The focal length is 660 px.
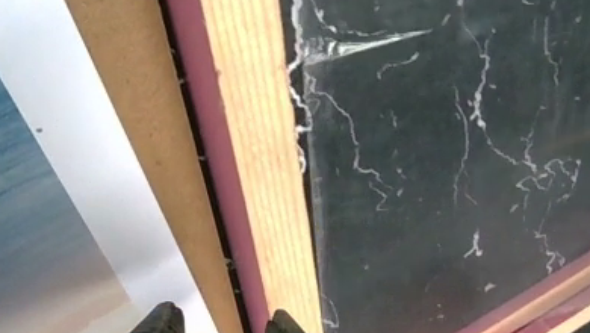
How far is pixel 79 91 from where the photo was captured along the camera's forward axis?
0.413ft

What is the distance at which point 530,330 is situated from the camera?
11.38 inches

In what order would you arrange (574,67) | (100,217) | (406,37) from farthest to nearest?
1. (574,67)
2. (406,37)
3. (100,217)

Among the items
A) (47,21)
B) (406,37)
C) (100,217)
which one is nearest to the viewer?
(47,21)

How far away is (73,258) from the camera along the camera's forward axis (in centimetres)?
14.6

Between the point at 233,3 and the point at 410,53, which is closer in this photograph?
the point at 233,3

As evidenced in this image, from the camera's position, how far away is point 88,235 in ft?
0.474

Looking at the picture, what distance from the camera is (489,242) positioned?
0.256 m

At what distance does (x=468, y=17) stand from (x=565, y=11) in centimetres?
4.0

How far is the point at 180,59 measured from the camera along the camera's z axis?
136 mm

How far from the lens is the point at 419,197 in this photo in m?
0.215

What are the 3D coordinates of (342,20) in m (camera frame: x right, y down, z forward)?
(0.011, -0.034, 0.160)

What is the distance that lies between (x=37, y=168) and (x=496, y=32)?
5.15 inches

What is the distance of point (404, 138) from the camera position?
0.641ft

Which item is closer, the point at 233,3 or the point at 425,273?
the point at 233,3

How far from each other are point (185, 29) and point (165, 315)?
5.7 centimetres

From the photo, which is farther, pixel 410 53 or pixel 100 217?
pixel 410 53

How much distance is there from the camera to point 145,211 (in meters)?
0.150

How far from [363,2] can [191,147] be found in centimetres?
5.3

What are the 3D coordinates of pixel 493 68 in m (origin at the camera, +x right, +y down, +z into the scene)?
(0.057, -0.028, 0.201)

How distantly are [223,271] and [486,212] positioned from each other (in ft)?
0.365

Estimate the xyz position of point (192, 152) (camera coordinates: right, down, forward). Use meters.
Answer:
(-0.024, -0.003, 0.149)
